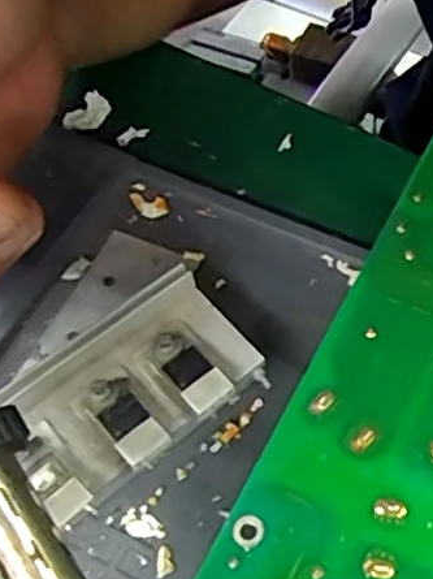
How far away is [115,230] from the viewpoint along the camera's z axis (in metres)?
0.22

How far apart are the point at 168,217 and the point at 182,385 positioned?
0.224 feet

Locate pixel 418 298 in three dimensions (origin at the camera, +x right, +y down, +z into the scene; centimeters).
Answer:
(4.5, 0.2, 16.3)

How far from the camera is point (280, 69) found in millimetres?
1066

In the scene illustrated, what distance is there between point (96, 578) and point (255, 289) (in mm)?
85

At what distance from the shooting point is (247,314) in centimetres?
20.5

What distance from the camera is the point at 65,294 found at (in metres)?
0.21

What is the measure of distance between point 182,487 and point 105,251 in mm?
73

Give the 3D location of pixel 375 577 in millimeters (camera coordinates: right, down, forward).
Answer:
(29, 54, 134)

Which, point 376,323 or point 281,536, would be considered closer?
point 281,536

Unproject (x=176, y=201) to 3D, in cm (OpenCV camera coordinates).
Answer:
(-1.1, -2.6, 22.8)

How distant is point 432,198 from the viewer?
0.18m

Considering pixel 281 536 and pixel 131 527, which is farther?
pixel 131 527

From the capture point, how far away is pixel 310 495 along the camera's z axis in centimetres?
14.5

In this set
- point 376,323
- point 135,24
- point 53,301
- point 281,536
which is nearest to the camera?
point 281,536

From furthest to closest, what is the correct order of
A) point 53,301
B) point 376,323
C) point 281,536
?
1. point 53,301
2. point 376,323
3. point 281,536

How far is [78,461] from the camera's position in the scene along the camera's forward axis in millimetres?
170

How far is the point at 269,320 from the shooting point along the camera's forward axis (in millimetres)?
204

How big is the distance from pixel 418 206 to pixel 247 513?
0.08 m

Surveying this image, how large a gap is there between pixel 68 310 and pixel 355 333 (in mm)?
86

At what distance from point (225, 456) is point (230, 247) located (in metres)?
0.06

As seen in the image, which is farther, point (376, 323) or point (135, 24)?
point (135, 24)

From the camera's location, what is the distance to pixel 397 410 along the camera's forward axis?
0.493 ft
